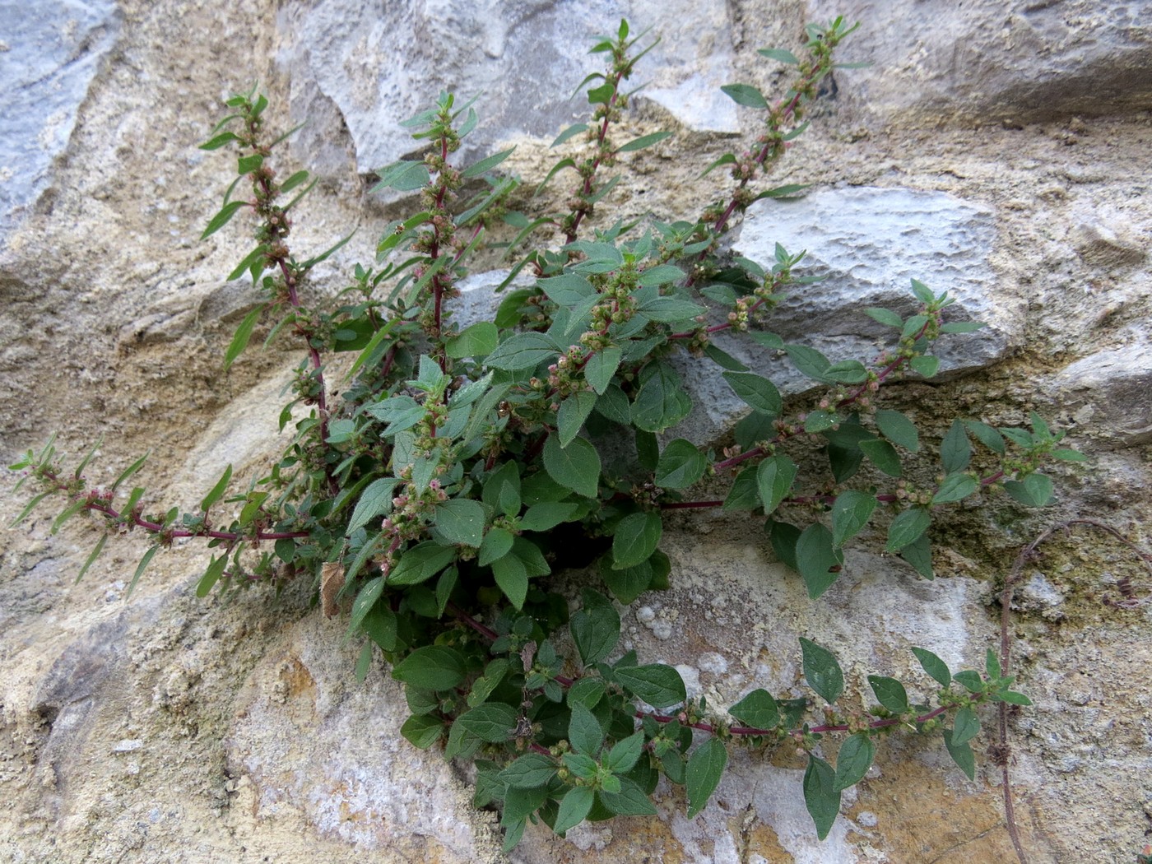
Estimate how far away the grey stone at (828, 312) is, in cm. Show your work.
Edges: (672, 433), (1017, 340)
Physical span ≈ 17.6 cm
Apparent span = √((1017 - 672)² + (433 - 340)²) = 357 px
Focal length ≈ 810 px
Depth = focal length · physical span / apparent span = 810 · 17.6 / 357 = 39.9 cm
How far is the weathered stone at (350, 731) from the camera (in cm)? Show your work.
Edges: (314, 612), (488, 862)
Physical span ≈ 14.7 cm
Apparent span = √((488 - 314)² + (862 - 612)²) = 305 px
Depth = focal length · physical span / apparent span = 810 · 14.7 / 305 = 39.0 cm
